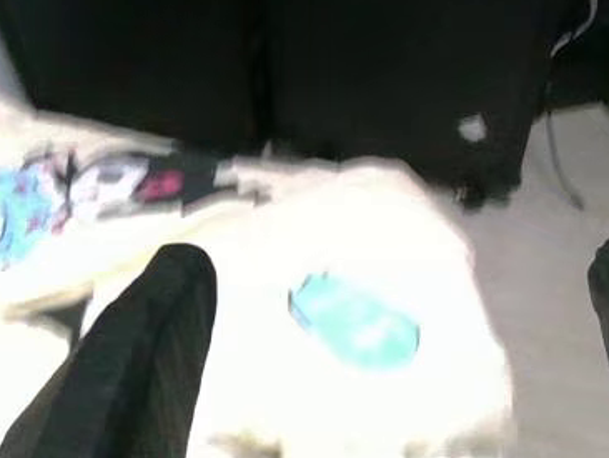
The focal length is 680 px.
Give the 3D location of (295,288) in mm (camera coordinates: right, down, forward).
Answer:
(-6, 41, 478)

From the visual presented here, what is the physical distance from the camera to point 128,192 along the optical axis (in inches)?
24.41

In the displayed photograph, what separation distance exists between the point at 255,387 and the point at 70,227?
0.817 ft

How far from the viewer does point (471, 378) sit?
46.6 cm

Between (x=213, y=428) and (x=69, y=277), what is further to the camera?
(x=69, y=277)

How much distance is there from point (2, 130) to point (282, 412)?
18.06 inches

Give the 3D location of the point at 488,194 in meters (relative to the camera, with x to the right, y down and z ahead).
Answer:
(0.340, -0.065, 1.239)

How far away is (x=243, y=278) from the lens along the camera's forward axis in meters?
0.482

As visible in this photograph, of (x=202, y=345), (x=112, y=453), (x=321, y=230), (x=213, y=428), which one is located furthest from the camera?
(x=321, y=230)

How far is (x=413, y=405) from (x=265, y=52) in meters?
0.828

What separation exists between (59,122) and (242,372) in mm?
427

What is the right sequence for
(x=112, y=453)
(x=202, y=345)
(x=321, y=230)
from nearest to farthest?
(x=112, y=453) → (x=202, y=345) → (x=321, y=230)

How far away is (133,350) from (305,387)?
1.185 ft

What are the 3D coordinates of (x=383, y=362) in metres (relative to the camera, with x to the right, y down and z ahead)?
(0.052, 0.087, 0.450)

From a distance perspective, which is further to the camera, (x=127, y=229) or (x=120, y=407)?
(x=127, y=229)

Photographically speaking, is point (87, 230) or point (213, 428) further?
point (87, 230)

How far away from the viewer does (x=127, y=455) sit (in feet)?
0.232

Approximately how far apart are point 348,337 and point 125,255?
7.56 inches

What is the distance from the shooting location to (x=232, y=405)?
0.404 metres

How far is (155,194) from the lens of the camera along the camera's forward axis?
617 mm

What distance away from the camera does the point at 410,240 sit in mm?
524

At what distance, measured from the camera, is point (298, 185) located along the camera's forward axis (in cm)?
60.6

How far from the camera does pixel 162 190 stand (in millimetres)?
619
